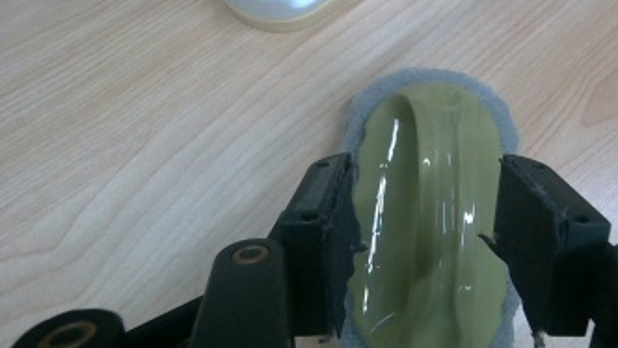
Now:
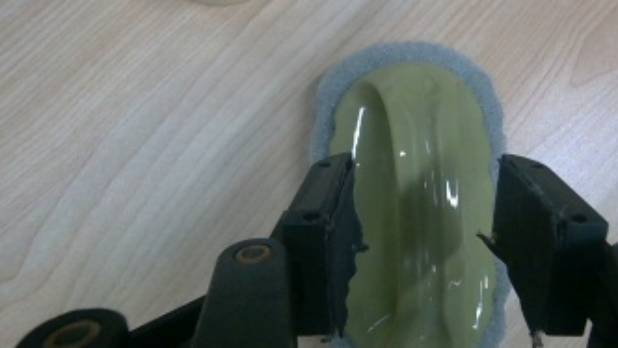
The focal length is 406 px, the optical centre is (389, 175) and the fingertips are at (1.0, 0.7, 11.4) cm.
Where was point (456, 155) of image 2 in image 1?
[474, 168]
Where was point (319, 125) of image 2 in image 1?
[350, 132]
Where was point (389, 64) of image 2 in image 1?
[418, 84]
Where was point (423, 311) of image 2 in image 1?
[431, 313]
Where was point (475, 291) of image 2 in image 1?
[485, 297]
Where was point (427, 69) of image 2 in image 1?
[451, 91]
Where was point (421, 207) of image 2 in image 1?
[439, 214]
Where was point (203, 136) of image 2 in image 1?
[244, 139]
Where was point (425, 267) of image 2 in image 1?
[437, 270]
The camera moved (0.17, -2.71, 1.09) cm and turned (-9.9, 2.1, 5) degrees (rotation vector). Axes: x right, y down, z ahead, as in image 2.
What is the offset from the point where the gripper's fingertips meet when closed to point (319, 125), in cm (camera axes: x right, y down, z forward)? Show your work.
In image 1: (350, 132)
Lens distortion: small
Without the rotation = (350, 132) rotated by (9.9, -2.1, -5) degrees = (326, 63)
Disparity in y = 63 − 125 = -62 px
Pixels from centre = 63 − 175 = -112 px
Depth = (focal length × move down − pixels from centre × move ahead) ÷ disparity = (406 × (-2.71) − (-112) × 1.09) ÷ (-62) = (-1100.26 − (-122.08)) ÷ (-62) = -978.18 ÷ (-62) = 15.8 cm
Right of the camera = (x − centre x) × depth ÷ focal length = (319 − 389) × 15.8 ÷ 406 = -2.7 cm
Down from the camera = (y − centre y) × depth ÷ focal length = (125 − 175) × 15.8 ÷ 406 = -1.9 cm
Offset = (right, down, depth) − fingertips = (-2.7, -1.9, 15.8) − (1.0, 0.7, 11.4) = (-3.7, -2.6, 4.4) cm
Between the fingers? no
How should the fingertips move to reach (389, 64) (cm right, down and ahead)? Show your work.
In image 1: (418, 84)
Lens distortion: small
Without the rotation = (418, 84) rotated by (9.9, -2.1, -5) degrees = (393, 5)
Disparity in y = 5 − 64 = -59 px
Pixels from centre = 5 − 175 = -170 px
Depth = (focal length × move down − pixels from centre × move ahead) ÷ disparity = (406 × (-2.71) − (-170) × 1.09) ÷ (-59) = (-1100.26 − (-185.3)) ÷ (-59) = -914.96 ÷ (-59) = 15.5 cm
Right of the camera = (x − centre x) × depth ÷ focal length = (389 − 389) × 15.5 ÷ 406 = 0.0 cm
Down from the camera = (y − centre y) × depth ÷ focal length = (64 − 175) × 15.5 ÷ 406 = -4.2 cm
Offset = (right, down, depth) − fingertips = (0.0, -4.2, 15.5) − (1.0, 0.7, 11.4) = (-1.0, -4.9, 4.1) cm
Between the fingers? no
